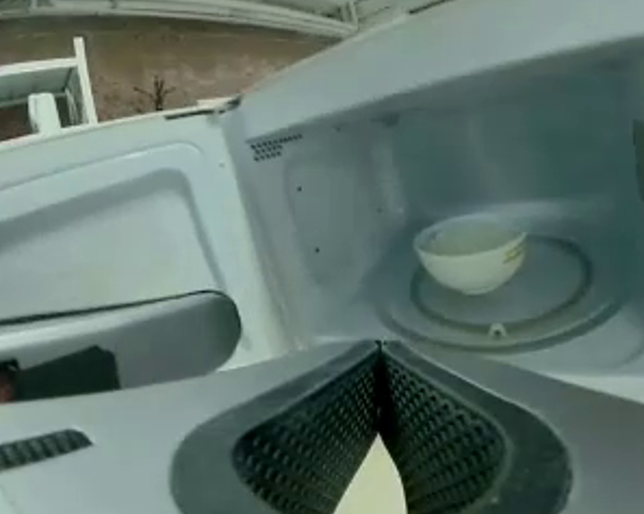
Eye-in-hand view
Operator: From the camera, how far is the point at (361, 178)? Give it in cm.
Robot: It's 39.4 cm away.
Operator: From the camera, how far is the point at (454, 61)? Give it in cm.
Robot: It's 12.7 cm away.
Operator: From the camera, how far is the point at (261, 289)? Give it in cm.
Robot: It's 28.0 cm away.
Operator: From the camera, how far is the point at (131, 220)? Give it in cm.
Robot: It's 21.3 cm away.
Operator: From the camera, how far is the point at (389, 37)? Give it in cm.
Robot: It's 14.0 cm away.
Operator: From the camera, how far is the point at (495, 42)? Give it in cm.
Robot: It's 11.1 cm away.
